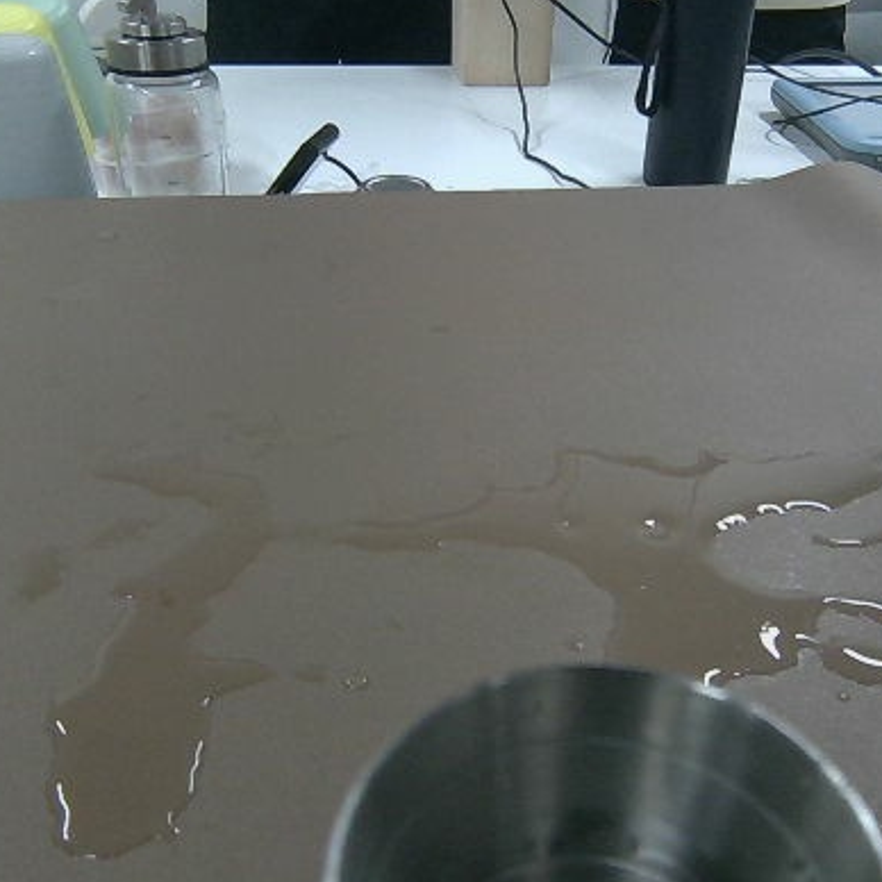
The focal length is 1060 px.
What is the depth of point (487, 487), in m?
0.33
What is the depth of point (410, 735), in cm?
9.9
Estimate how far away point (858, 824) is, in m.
0.09
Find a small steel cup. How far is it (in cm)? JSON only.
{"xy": [614, 846], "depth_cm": 11.3}
